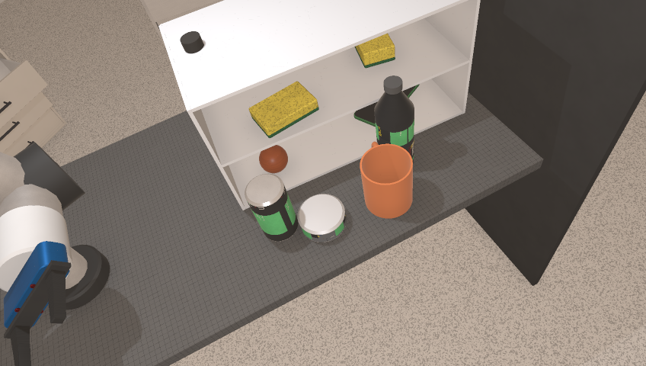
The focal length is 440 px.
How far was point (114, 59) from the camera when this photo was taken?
102.59 inches

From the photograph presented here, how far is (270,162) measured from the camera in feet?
2.760

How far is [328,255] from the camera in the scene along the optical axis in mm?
763

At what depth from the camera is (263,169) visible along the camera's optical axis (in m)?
0.894

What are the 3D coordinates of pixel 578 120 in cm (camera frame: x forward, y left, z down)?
(92.8, -53.7, -13.0)

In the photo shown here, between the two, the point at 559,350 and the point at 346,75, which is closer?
the point at 346,75

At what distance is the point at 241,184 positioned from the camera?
0.880 meters

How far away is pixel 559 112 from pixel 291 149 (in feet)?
1.945

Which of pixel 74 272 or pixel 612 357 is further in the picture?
pixel 612 357

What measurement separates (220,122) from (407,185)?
1.159 ft

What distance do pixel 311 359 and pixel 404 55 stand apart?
1.009 m

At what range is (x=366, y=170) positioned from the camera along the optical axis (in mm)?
778

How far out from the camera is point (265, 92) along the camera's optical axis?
32.80 inches

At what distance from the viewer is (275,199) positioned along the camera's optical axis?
70.2 cm

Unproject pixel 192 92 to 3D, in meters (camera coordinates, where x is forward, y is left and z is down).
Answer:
(0.660, 0.195, -0.135)

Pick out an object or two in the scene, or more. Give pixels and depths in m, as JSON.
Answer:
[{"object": "sponge", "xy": [283, 109], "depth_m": 0.761}, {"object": "mug", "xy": [386, 171], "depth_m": 0.813}, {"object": "can", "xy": [271, 207], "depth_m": 0.705}, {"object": "ball", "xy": [273, 159], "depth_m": 0.840}]

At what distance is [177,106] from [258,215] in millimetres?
1717

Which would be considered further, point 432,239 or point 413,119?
point 432,239
